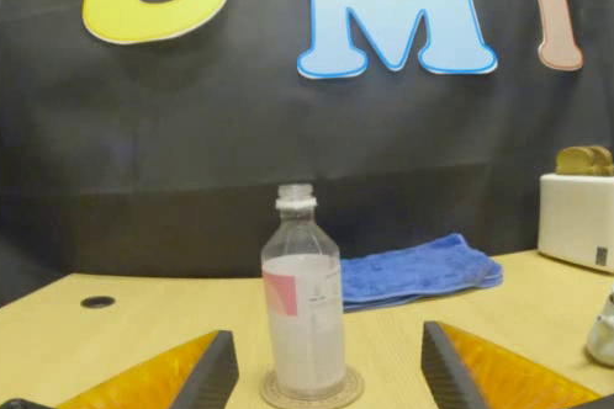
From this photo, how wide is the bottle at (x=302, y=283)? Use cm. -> 5.9 centimeters
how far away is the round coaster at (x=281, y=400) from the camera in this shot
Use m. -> 0.286 meters
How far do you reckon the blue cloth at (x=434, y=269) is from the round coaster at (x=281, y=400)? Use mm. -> 350 millimeters
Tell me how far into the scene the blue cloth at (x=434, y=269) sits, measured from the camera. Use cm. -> 56.1 centimeters
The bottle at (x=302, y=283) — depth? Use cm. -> 28.0 centimeters
